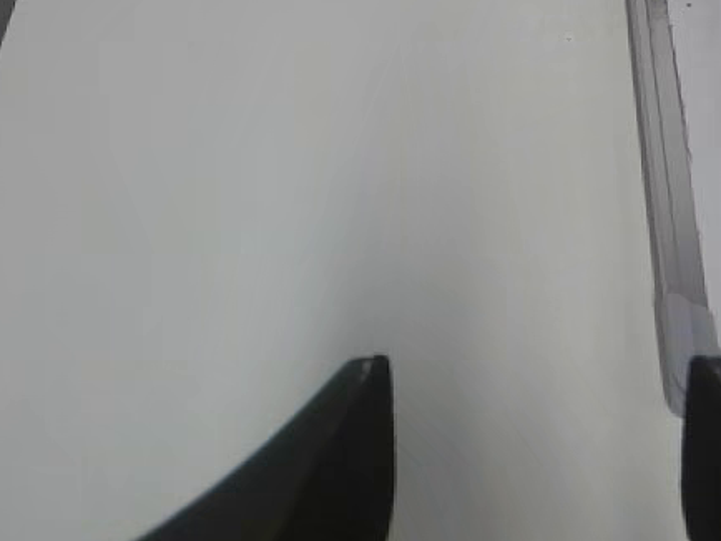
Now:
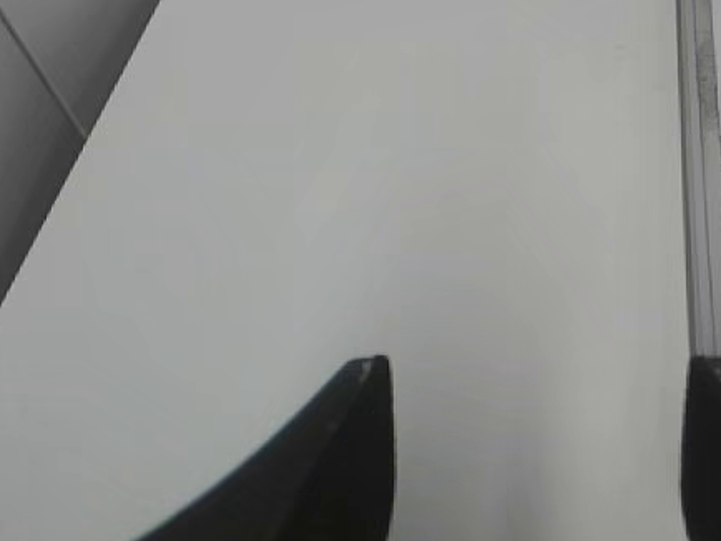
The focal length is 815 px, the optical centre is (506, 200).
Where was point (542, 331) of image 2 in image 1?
[496, 259]
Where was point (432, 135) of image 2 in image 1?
[359, 53]
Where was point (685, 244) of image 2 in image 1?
[639, 150]
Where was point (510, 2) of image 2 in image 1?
out of view
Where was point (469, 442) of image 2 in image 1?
[430, 384]
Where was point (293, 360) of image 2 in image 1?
[236, 318]
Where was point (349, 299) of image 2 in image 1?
[289, 246]
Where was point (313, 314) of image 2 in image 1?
[251, 266]
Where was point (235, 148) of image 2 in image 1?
[143, 89]
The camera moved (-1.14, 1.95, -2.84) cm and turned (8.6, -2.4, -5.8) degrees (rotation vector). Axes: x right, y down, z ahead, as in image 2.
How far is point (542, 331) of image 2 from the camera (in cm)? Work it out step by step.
In image 1: (496, 259)
Lens distortion: small
With the camera's turn undone = (496, 259) rotated by (-8.6, 2.4, 5.8) degrees = (518, 384)
Disparity in y = 384 - 331 = 53 px
Pixels from centre = 384 - 200 = 184 px
Depth = (focal length * move down - pixels from centre * move ahead) / disparity = (815 * 1.95 - 184 * (-2.84)) / 53 = (1589.25 - (-522.56)) / 53 = 2111.81 / 53 = 39.8 cm
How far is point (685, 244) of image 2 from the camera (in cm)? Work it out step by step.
In image 1: (639, 150)
Lens distortion: small
With the camera's turn undone = (639, 150) rotated by (-8.6, 2.4, 5.8) degrees = (673, 288)
Disparity in y = 288 - 244 = 44 px
Pixels from centre = 288 - 200 = 88 px
Depth = (focal length * move down - pixels from centre * move ahead) / disparity = (815 * 1.95 - 88 * (-2.84)) / 44 = (1589.25 - (-249.92)) / 44 = 1839.17 / 44 = 41.8 cm
